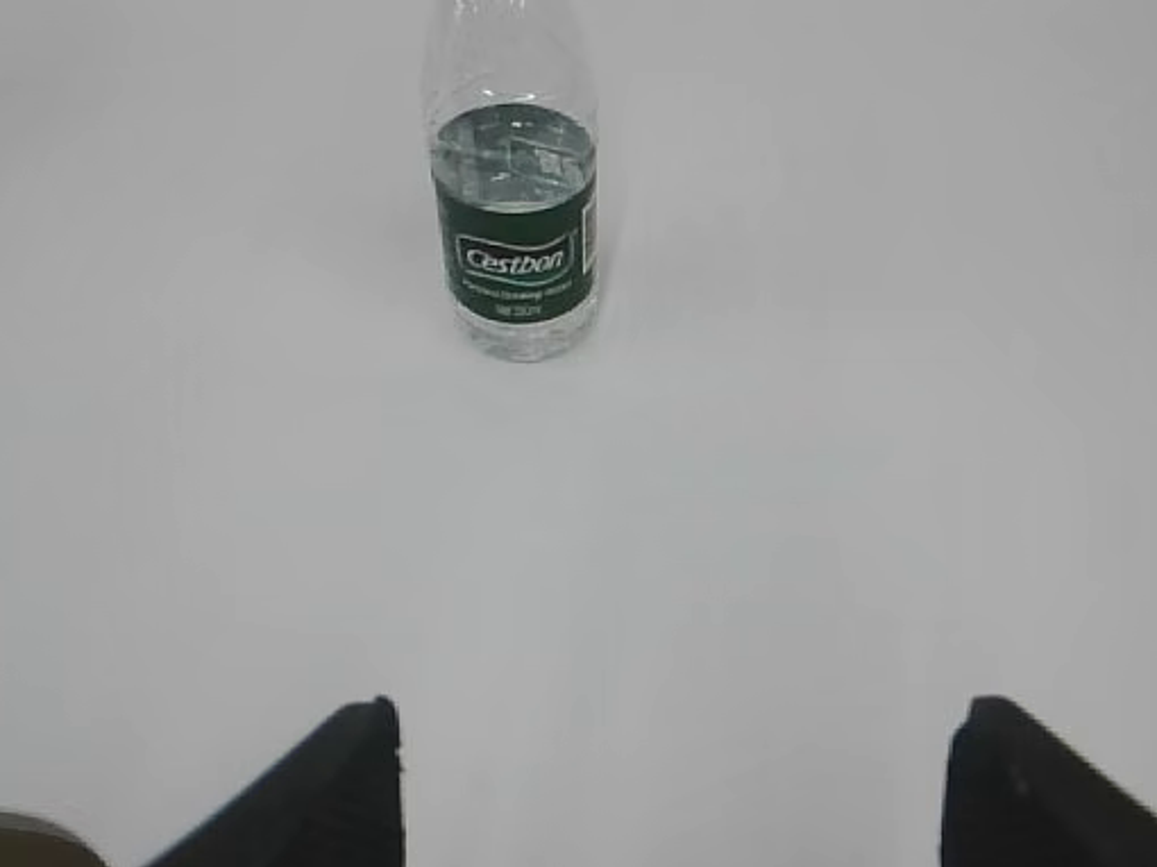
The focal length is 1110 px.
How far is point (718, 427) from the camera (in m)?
0.406
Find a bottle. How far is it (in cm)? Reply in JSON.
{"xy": [507, 73], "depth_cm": 33.8}
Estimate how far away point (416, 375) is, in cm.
41.7
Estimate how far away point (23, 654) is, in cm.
34.3
